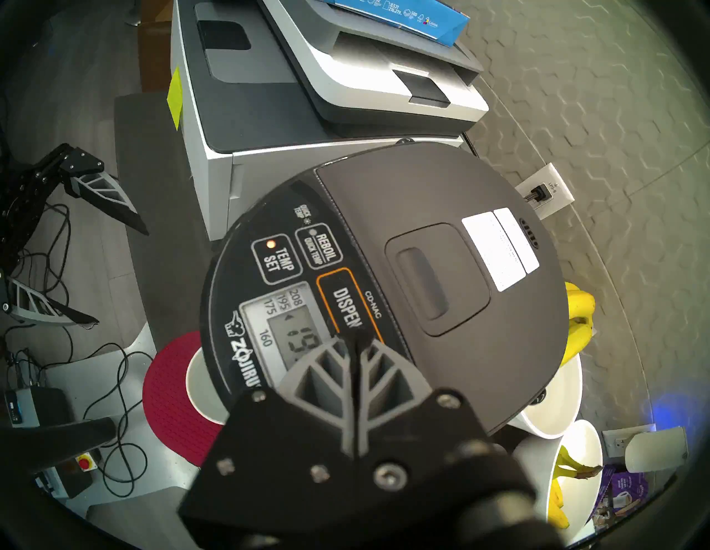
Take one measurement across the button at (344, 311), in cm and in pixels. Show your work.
True size ≈ 1.8 cm
Edges: (331, 318), (365, 302)
Size in the image = √((365 − 331)² + (318 − 302)²) = 38 px
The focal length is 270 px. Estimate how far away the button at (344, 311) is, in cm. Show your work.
Depth = focal length × true size ÷ size in the image = 270 × 1.8 ÷ 38 = 12.8 cm
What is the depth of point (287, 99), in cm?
29.9
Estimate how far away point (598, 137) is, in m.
0.329
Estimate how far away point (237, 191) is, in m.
0.307
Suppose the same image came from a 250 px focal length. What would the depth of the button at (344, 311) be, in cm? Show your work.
Depth = focal length × true size ÷ size in the image = 250 × 1.8 ÷ 38 = 11.8 cm
